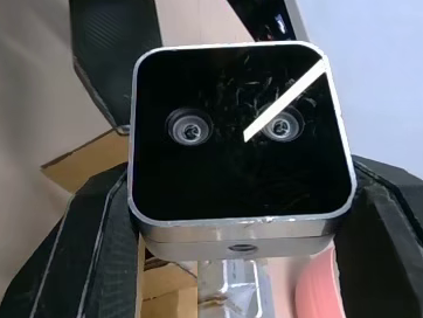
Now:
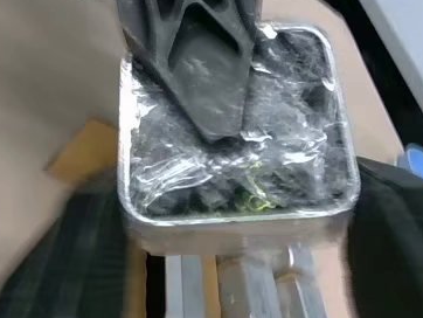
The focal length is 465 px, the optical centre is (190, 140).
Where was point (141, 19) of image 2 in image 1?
moved
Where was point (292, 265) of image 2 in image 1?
[260, 317]
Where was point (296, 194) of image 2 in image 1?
moved
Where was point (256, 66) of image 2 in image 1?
moved
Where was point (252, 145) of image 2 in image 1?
moved
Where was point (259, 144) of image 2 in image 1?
moved
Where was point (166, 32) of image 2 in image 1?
moved
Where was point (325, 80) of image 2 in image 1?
moved
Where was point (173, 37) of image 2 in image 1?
moved
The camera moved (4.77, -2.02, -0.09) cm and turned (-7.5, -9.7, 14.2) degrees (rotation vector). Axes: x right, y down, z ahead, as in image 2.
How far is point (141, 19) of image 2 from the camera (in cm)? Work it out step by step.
Same point in image 1: it moved, so can't triangulate
Estimated depth ≈ 8.9 cm
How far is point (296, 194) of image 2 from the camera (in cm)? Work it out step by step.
Same point in image 1: it moved, so can't triangulate
Estimated depth ≈ 8.4 cm
